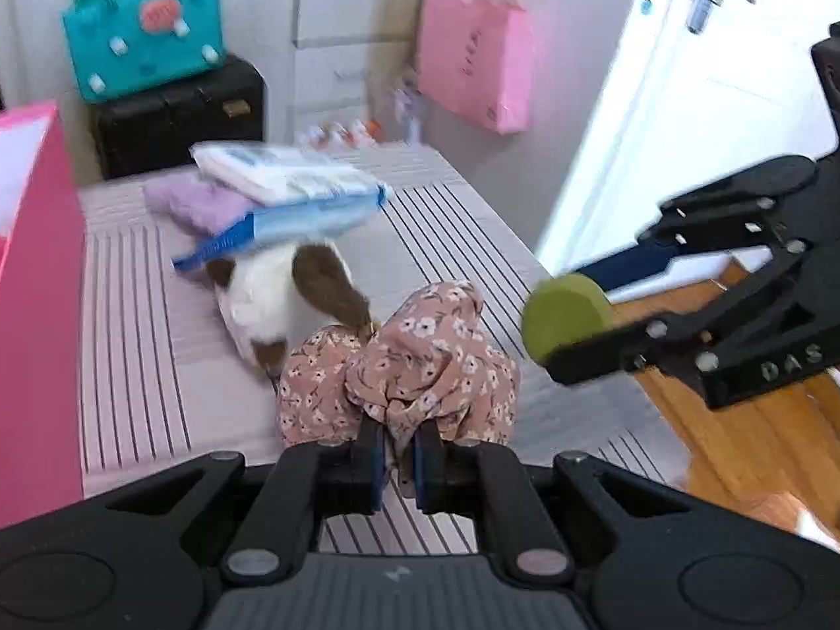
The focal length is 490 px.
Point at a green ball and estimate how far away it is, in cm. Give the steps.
Position in the image: (569, 308)
Edges: (521, 333), (602, 290)
Apparent size = √((602 − 521)² + (333 − 290)²) = 92 px
Actual size ≈ 3.8 cm
Distance from the camera = focal length × actual size ÷ apparent size = 490 × 3.8 ÷ 92 = 20.2 cm
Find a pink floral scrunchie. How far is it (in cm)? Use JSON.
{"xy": [430, 364], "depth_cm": 13.3}
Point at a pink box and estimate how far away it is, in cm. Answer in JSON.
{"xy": [4, 165], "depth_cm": 26.3}
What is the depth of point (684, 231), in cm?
19.5
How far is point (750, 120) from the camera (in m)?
0.957
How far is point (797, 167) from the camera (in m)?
0.164
